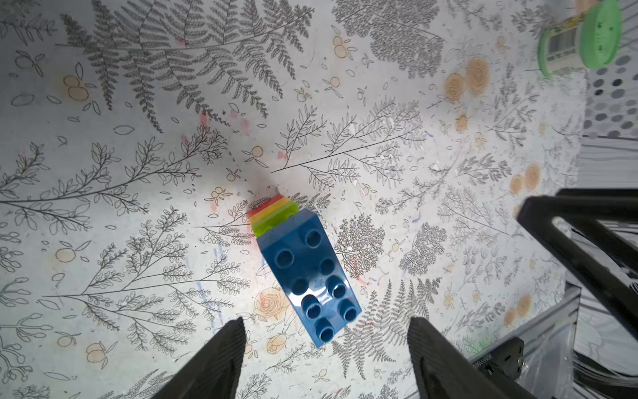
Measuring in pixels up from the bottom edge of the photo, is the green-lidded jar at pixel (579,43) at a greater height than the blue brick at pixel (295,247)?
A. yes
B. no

A

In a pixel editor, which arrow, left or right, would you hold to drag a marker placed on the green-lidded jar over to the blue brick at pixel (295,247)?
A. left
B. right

A

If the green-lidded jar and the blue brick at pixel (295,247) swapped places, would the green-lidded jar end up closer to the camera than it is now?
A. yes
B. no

A

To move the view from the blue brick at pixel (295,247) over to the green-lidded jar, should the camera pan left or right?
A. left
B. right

B

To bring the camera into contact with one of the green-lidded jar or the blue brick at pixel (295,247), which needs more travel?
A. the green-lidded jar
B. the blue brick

A

